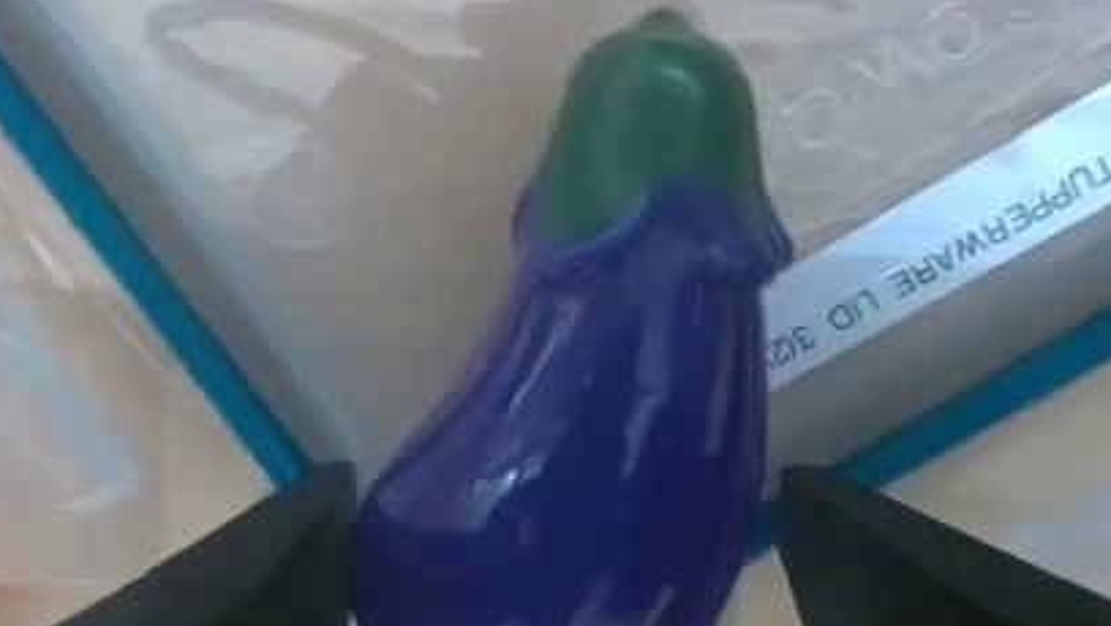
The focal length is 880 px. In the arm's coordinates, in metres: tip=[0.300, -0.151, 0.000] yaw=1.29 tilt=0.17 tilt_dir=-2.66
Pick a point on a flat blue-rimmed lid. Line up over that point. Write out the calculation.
Flat blue-rimmed lid: at (1055, 115)
Spot straight below the gripper: (591, 503)
Error right in the picture ≈ 0.050 m
Error up in the picture ≈ 0.047 m
Picture right, in the arm's axes = (cos(yaw), sin(yaw)) = (cos(1.29), sin(1.29)) = (0.277, 0.961)
Picture up, in the arm's axes = (-sin(yaw), cos(yaw)) = (-0.961, 0.277)
Move = error right × picture right + error up × picture up = 0.050 × (0.277, 0.961) + 0.047 × (-0.961, 0.277) = (-0.031, 0.061) m
New position = tip + move = (0.300, -0.151) + (-0.031, 0.061) = (0.269, -0.090) m
Distance to move = √((-0.031)² + 0.061²) = 0.068 m
Lined up to begin with (within 0.02 m)? 0.068 ≥ 0.02, so no
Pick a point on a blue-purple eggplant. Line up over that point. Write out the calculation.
Blue-purple eggplant: at (578, 496)
Spot straight below the gripper: (591, 503)
Error right in the picture ≈ -0.001 m
Error up in the picture ≈ 0.010 m
Picture right, in the arm's axes = (cos(yaw), sin(yaw)) = (cos(1.29), sin(1.29)) = (0.277, 0.961)
Picture up, in the arm's axes = (-sin(yaw), cos(yaw)) = (-0.961, 0.277)
Move = error right × picture right + error up × picture up = -0.001 × (0.277, 0.961) + 0.010 × (-0.961, 0.277) = (-0.010, 0.002) m
New position = tip + move = (0.300, -0.151) + (-0.010, 0.002) = (0.290, -0.149) m
Distance to move = √((-0.010)² + 0.002²) = 0.010 m
Lined up to begin with (within 0.02 m)? 0.010 < 0.02, so yes
